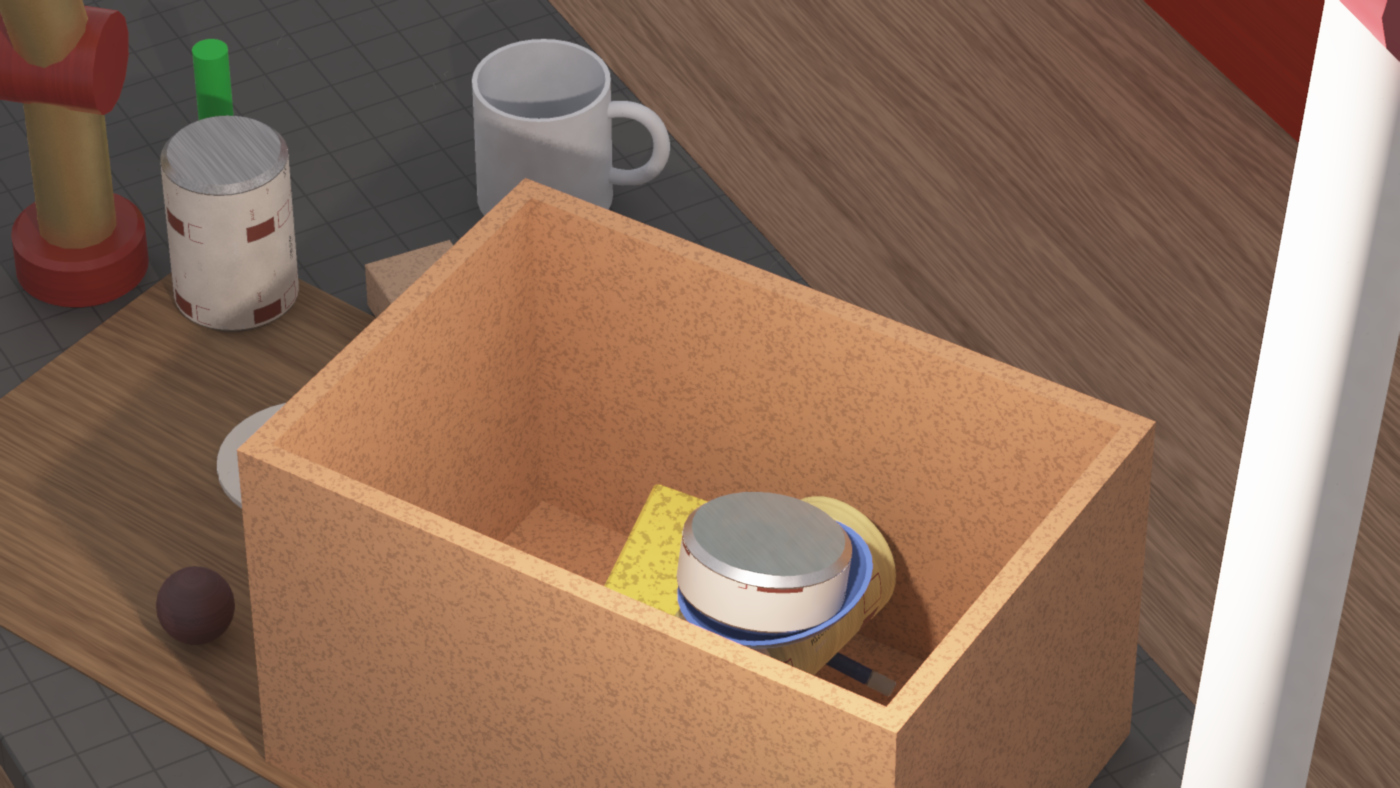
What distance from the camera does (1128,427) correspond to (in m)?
2.259

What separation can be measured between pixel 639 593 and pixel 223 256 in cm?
40.4

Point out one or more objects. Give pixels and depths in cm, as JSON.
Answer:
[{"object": "can", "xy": [230, 223], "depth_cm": 260.4}, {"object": "mug", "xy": [553, 124], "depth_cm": 267.7}]

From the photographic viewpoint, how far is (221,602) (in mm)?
2437

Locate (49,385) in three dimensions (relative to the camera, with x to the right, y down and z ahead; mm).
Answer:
(-379, -5, 2625)

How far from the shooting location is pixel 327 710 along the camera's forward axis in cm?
233.3

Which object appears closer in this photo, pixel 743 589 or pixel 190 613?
pixel 743 589

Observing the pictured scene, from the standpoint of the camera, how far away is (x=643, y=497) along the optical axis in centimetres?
249.3

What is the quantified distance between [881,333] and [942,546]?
13.5 centimetres

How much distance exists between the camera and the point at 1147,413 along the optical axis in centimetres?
365.0

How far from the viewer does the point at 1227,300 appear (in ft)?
12.334

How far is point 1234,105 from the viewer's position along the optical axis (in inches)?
156.10

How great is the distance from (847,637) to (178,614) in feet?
1.217

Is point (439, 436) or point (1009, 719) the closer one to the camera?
point (1009, 719)

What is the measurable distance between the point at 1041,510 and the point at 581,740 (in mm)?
277

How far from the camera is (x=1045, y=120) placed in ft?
12.957

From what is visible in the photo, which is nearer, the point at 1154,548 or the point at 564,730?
the point at 564,730

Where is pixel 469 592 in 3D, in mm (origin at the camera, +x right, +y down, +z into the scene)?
(-113, 97, 2211)
